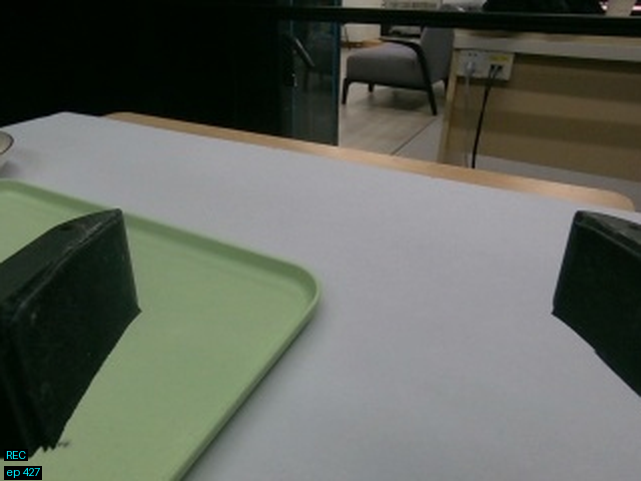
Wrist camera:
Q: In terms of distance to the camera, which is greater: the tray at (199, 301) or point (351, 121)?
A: I think point (351, 121).
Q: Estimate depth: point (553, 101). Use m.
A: Somewhere near 1.48 metres.
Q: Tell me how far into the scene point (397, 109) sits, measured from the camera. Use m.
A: 3.37 metres, roughly.
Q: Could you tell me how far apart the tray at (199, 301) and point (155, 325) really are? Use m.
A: 0.03 metres
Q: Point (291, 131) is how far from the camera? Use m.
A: Looks like 1.91 metres.
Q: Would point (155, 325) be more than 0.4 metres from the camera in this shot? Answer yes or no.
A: no
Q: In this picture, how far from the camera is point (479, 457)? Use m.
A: 0.20 metres or so.
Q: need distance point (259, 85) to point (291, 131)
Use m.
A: Around 0.23 metres, point to point.
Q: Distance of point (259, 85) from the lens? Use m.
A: 1.80 metres.
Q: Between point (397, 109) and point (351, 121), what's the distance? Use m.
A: About 0.51 metres.
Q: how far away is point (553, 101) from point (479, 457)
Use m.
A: Approximately 1.58 metres.
